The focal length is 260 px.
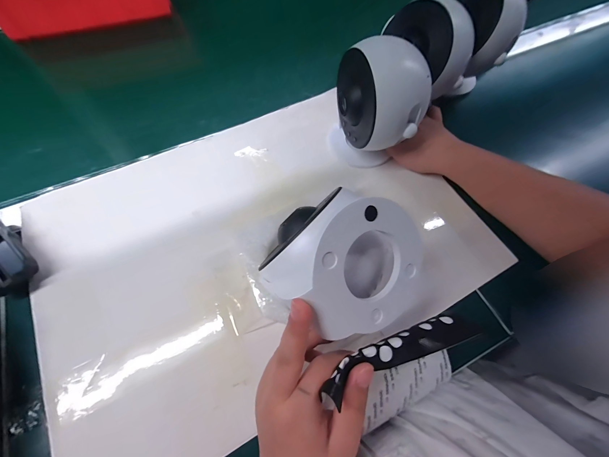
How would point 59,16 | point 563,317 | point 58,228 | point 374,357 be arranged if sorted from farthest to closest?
point 59,16
point 58,228
point 563,317
point 374,357

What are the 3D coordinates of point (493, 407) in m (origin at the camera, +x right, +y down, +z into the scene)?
(0.142, 0.135, 0.198)

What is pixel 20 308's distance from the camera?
0.277 meters

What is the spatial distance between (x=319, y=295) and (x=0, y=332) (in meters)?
0.337

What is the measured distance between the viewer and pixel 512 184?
0.300 m

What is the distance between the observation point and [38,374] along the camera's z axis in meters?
0.251

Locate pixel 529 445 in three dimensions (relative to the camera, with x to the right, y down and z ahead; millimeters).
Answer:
(139, 135, 163)

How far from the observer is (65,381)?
0.248 meters

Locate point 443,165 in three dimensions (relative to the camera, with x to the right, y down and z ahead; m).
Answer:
(0.180, -0.082, 0.340)

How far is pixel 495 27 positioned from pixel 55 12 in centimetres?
67.0

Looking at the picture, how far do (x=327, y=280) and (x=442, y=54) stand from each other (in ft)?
1.025

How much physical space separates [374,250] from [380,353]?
7.4cm

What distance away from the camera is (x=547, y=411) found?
187 millimetres

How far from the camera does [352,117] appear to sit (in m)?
0.311

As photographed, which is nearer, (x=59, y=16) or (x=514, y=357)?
(x=514, y=357)

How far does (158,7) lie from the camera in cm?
48.4

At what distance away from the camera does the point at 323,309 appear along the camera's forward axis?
0.170 metres

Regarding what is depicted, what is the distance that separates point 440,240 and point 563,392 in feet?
0.555

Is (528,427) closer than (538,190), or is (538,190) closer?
(528,427)

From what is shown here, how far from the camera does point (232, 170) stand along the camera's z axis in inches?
13.88

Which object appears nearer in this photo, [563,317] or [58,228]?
[563,317]

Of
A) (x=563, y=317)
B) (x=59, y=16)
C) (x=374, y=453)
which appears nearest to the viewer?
(x=374, y=453)

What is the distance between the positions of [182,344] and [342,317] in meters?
0.182
